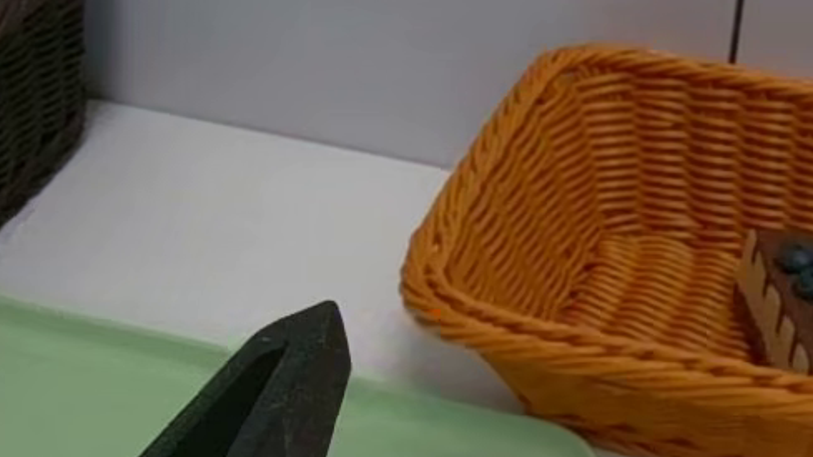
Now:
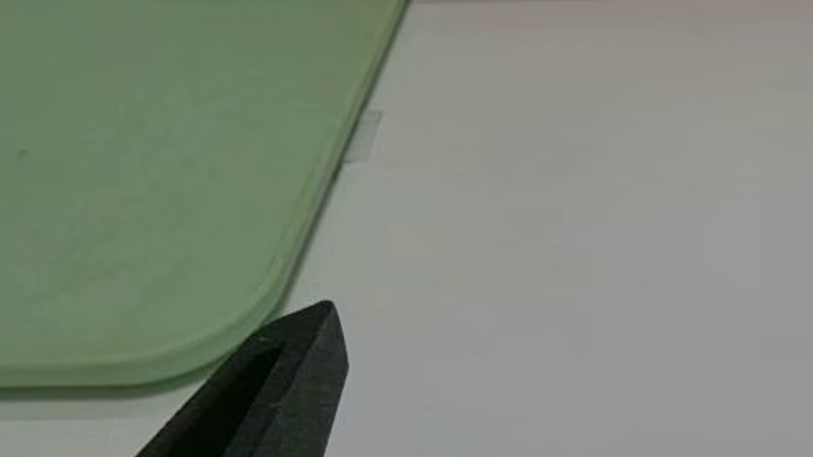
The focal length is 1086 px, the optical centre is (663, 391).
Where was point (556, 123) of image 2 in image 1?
out of view
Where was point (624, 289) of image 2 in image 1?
out of view
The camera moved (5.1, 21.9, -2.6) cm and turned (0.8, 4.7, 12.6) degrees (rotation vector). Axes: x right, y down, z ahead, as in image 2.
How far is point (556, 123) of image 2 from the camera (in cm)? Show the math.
Same point in image 1: out of view, so can't triangulate
Depth ≈ 35.1 cm
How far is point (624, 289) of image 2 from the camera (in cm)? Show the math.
Same point in image 1: out of view, so can't triangulate
Depth ≈ 28.6 cm
